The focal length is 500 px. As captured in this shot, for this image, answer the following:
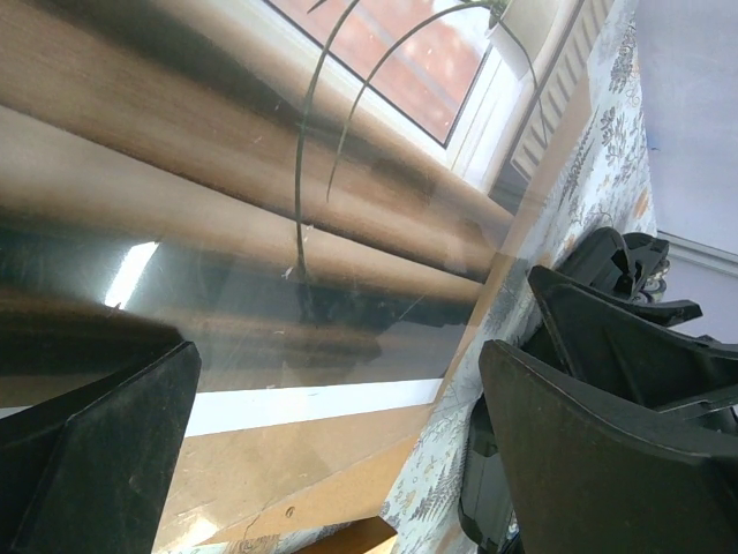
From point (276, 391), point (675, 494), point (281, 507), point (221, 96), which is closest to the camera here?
point (675, 494)

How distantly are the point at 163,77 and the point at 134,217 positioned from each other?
33 millimetres

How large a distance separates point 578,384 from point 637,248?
49.9 centimetres

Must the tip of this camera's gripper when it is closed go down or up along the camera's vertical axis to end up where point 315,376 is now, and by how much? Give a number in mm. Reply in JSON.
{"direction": "down", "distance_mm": 21}

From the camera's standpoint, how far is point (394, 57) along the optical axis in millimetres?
167

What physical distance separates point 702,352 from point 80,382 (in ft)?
0.922

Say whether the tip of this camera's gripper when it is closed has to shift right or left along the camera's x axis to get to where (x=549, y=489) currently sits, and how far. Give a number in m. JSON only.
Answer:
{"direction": "right", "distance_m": 0.046}

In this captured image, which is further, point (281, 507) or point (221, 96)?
point (281, 507)

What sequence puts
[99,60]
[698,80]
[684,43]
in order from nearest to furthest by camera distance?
1. [99,60]
2. [684,43]
3. [698,80]

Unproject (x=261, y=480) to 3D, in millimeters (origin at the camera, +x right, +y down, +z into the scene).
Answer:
(-45, 85, 203)

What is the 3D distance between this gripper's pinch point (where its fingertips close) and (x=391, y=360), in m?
0.107

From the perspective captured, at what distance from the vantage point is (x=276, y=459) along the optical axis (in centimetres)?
20.6

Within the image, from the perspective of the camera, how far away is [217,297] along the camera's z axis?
14.7cm

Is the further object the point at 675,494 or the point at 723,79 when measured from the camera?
the point at 723,79

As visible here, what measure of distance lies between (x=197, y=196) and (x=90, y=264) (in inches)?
1.24

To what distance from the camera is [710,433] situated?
0.258 ft

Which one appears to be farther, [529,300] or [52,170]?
[529,300]

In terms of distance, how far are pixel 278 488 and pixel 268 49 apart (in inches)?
6.97

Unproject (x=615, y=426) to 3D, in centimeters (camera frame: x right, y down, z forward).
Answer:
(4.0, 2.4, 8.2)

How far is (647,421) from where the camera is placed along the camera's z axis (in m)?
0.085

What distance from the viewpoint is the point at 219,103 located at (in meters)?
0.123

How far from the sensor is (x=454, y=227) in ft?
0.817

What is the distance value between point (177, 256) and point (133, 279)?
1.3 cm

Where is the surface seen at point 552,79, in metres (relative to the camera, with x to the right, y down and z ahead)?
(0.097, -0.104, 0.266)

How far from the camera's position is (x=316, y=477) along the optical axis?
23.9 cm

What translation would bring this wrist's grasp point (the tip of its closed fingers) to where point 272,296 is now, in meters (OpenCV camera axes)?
(-0.023, -0.014, 0.017)

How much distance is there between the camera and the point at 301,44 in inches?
5.33
